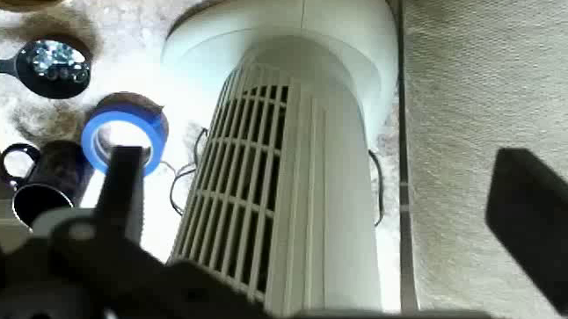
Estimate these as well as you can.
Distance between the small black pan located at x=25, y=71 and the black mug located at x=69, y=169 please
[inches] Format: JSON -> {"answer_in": 5.3}
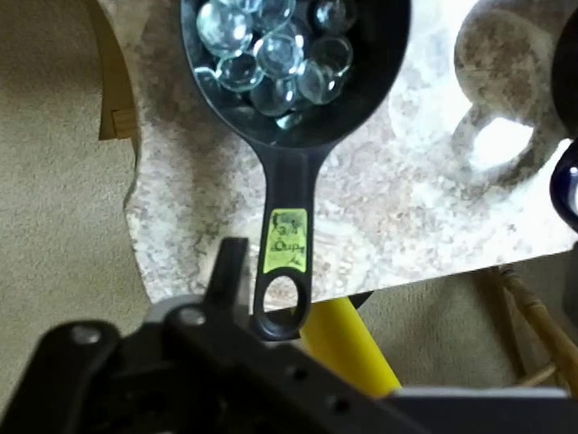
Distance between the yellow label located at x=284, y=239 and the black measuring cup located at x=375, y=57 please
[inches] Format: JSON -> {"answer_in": 3.1}
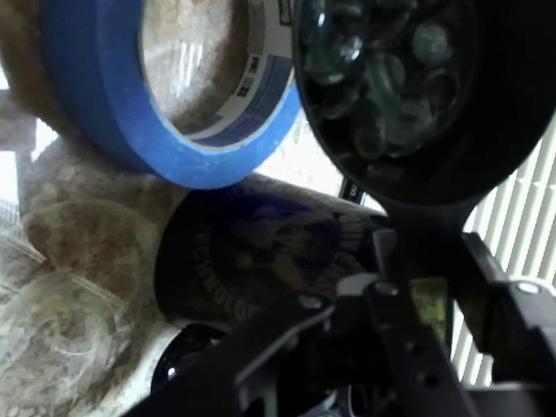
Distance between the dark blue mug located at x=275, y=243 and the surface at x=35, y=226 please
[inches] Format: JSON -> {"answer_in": 3.1}
